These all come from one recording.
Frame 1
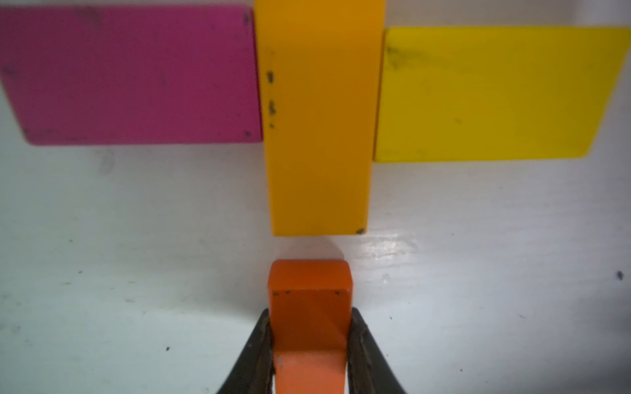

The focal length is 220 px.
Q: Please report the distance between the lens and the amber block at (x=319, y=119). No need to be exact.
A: 0.06 metres
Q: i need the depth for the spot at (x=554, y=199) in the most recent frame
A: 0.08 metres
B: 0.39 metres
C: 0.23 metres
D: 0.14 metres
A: A
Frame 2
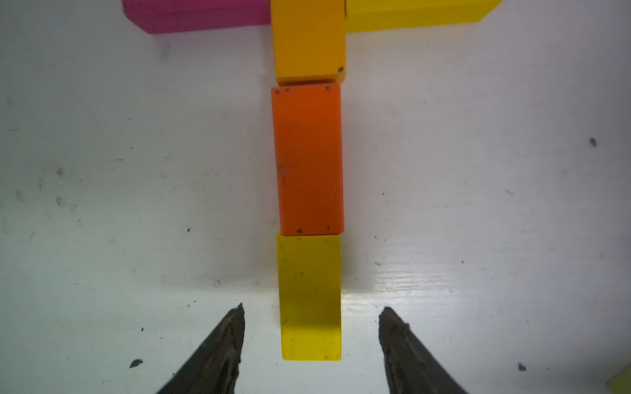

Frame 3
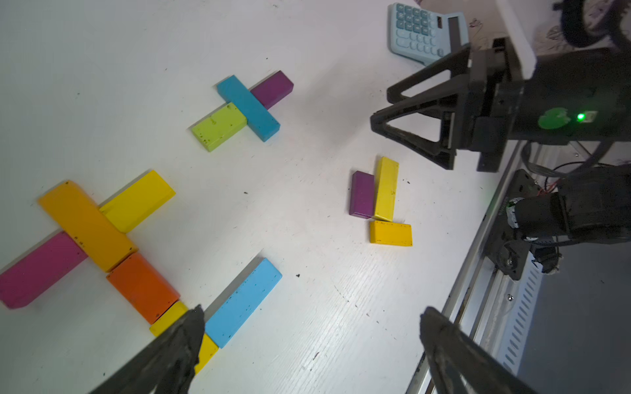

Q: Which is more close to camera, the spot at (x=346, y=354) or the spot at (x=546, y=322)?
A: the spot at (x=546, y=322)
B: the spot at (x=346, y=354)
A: B
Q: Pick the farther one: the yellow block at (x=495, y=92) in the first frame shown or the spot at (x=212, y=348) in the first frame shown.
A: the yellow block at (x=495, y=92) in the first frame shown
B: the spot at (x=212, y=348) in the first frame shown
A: B
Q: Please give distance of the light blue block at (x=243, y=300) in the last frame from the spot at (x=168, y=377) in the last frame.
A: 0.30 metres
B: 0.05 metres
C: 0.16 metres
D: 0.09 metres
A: C
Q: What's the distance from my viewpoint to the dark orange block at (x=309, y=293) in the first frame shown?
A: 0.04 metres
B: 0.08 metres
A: B
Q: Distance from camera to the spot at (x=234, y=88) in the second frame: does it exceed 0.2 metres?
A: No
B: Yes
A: A
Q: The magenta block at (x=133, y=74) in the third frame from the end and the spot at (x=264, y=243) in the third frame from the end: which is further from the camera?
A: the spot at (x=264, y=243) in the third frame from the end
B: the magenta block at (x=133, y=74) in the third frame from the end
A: A
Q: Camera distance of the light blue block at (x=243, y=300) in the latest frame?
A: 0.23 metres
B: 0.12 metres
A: A
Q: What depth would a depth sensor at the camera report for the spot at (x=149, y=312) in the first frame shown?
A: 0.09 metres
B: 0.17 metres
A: A
